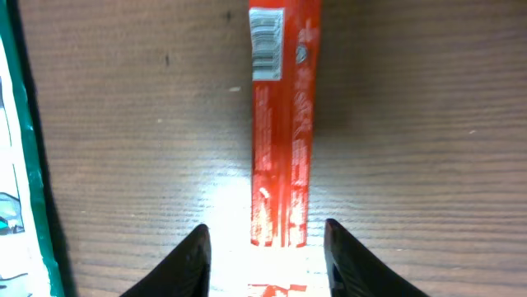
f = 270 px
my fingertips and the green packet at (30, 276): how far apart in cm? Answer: 14.9 cm
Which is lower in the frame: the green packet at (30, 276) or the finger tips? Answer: the green packet at (30, 276)
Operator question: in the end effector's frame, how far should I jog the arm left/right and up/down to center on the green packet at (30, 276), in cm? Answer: left: 13.3 cm, then down: 5.9 cm
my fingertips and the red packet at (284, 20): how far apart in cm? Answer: 9.8 cm
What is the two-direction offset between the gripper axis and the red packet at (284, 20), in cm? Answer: right: 1.0 cm, then up: 7.3 cm
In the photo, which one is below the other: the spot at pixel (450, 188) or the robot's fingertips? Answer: the robot's fingertips
